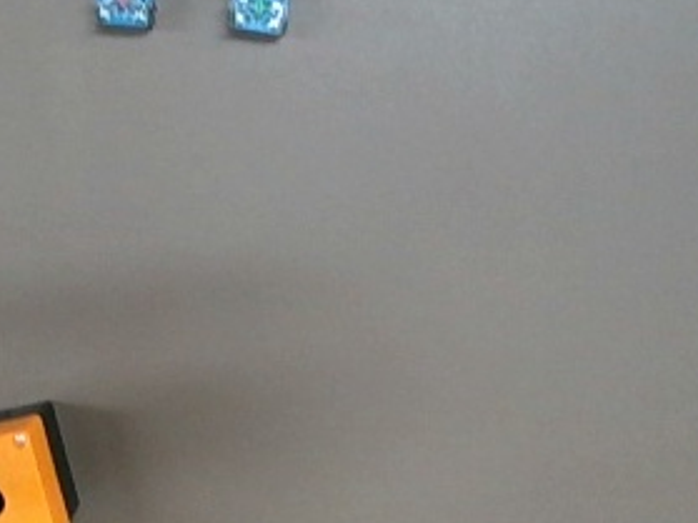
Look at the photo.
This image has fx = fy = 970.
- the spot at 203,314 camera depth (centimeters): 63
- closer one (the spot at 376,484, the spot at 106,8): spot at 106,8
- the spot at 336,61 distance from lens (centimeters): 61
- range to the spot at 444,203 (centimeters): 63
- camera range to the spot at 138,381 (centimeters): 64
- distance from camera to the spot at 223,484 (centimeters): 65
